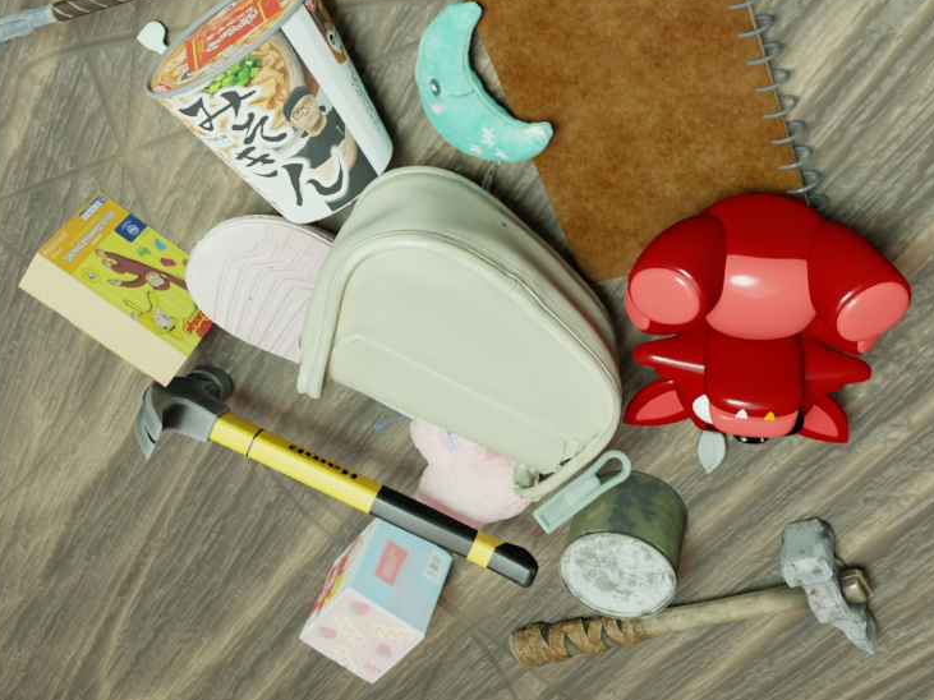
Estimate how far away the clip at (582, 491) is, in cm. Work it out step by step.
Endpoints: (537, 523), (627, 455)
True span ≈ 7.7 cm
Apparent span = √((627 - 537)² + (523 - 455)²) = 113 px
Focal length ≈ 1170 px
Distance = focal length × true span / apparent span = 1170 × 7.7 / 113 = 79.7 cm
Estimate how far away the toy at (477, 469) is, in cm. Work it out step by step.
Endpoints: (416, 449), (531, 502)
True span ≈ 10.0 cm
Apparent span = √((531 - 416)² + (502 - 449)²) = 127 px
Distance = focal length × true span / apparent span = 1170 × 10.0 / 127 = 92.1 cm
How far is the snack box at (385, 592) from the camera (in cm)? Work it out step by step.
Endpoints: (412, 534), (345, 669)
True span ≈ 12.9 cm
Apparent span = √((412 - 345)² + (669 - 534)²) = 151 px
Distance = focal length × true span / apparent span = 1170 × 12.9 / 151 = 100.0 cm
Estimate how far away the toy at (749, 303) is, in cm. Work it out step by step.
Endpoints: (623, 301), (910, 301)
True span ≈ 17.9 cm
Apparent span = 910 - 623 = 287 px
Distance = focal length × true span / apparent span = 1170 × 17.9 / 287 = 73.0 cm
